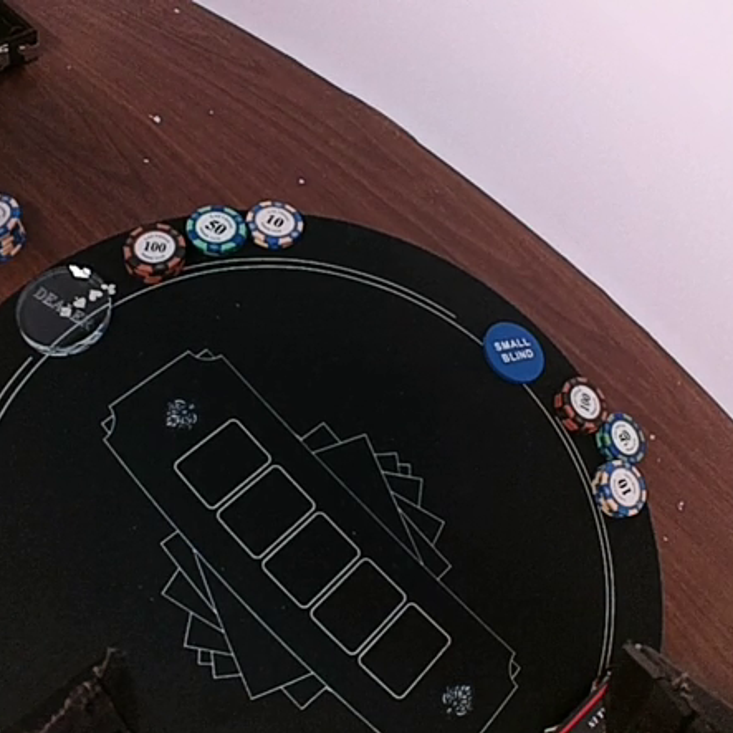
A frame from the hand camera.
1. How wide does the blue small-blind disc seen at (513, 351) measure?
I'd put it at 5.1cm.
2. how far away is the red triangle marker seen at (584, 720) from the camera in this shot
27.5cm, roughly.
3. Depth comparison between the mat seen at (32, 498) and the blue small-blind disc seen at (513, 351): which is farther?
That would be the blue small-blind disc.
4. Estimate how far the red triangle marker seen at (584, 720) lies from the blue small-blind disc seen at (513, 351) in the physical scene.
roughly 25.2cm
